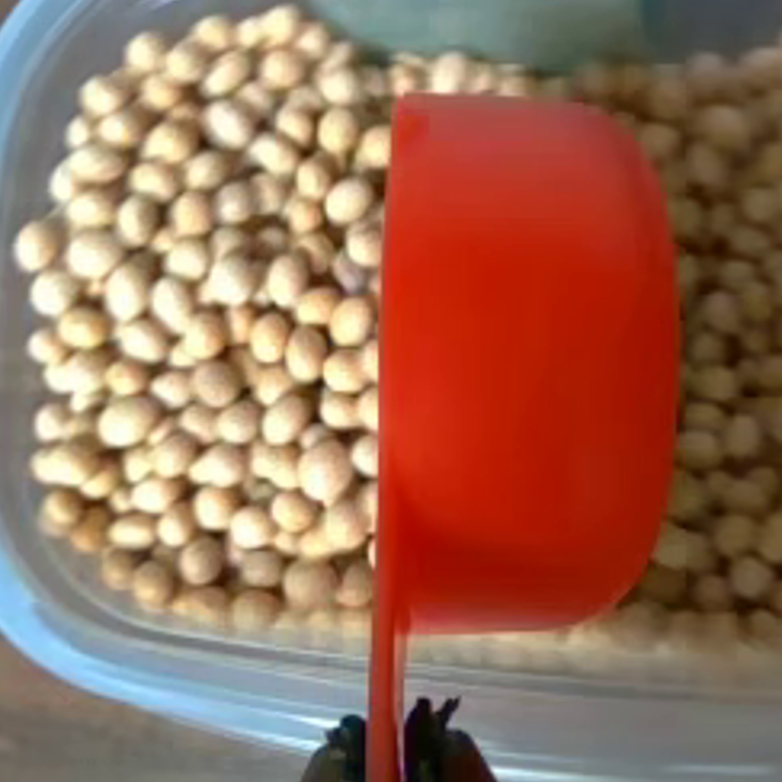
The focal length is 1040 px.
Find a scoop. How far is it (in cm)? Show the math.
Position in the image: (530, 274)
Opposite edges: (383, 449), (671, 460)
Apparent span = √((671 − 383)² + (460 − 449)²) = 288 px
True span ≈ 2.8 cm
Depth = focal length × true span / apparent span = 1040 × 2.8 / 288 = 10.1 cm
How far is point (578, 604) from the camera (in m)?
0.10
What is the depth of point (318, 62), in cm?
16.0
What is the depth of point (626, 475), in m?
0.10
